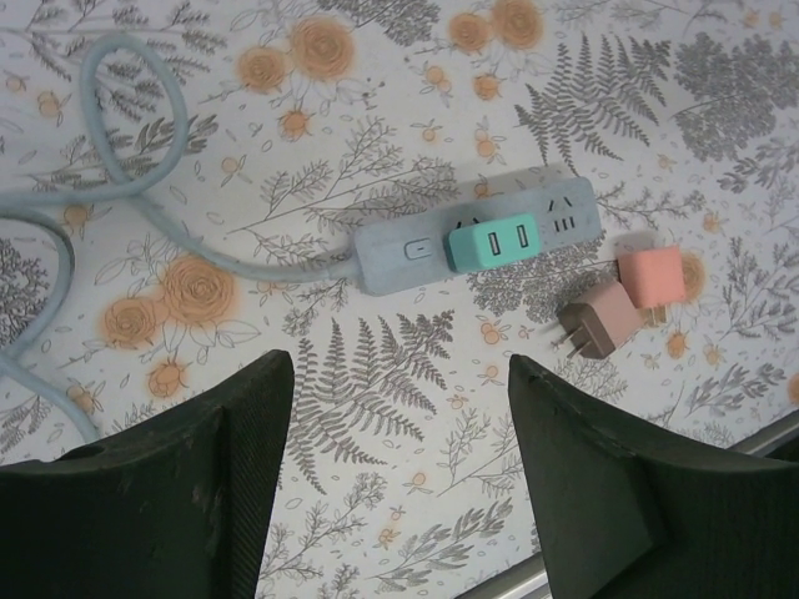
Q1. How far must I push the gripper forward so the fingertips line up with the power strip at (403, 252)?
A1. About 134 millimetres

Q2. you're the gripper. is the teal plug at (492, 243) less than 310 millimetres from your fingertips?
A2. Yep

